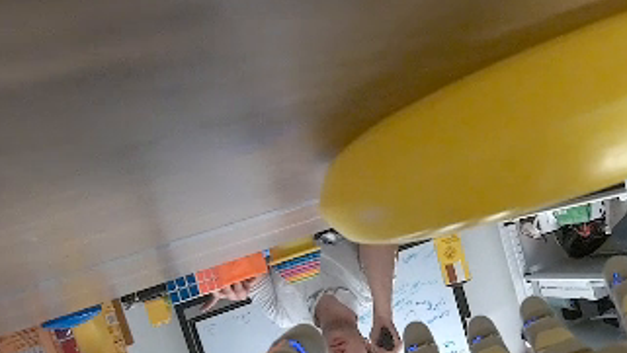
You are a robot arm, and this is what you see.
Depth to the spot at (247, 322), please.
1.92 m

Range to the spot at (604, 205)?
1.49 m

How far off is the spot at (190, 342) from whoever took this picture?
1.89 m

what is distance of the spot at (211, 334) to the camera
1.91 m

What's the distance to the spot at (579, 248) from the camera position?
1.84 m

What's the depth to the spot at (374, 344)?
1.09 m

